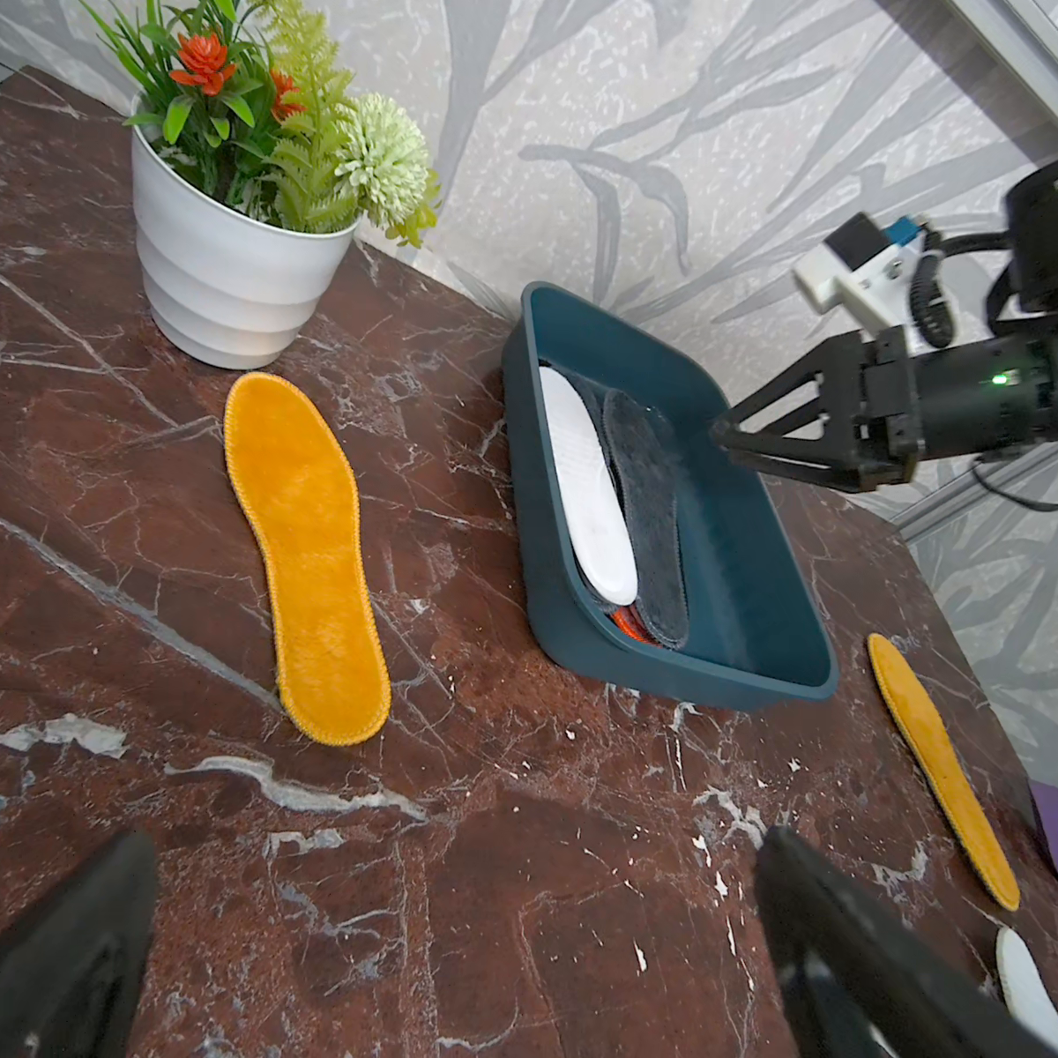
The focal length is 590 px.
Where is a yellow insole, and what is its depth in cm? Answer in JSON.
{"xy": [291, 475], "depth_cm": 37.0}
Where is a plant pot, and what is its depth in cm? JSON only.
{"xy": [238, 277], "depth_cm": 33.1}
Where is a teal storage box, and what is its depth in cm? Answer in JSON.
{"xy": [732, 556], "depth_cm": 53.3}
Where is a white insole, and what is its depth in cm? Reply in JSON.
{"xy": [579, 460], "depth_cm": 45.5}
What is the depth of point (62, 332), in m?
0.352
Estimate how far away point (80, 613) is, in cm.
27.7
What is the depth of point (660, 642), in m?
0.413
